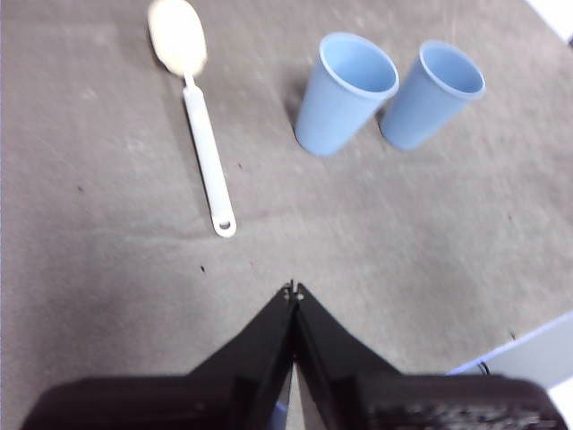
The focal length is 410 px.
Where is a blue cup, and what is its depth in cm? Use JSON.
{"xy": [428, 105], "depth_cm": 43.2}
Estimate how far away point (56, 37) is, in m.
0.415
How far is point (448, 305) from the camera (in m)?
0.410
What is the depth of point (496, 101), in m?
0.646
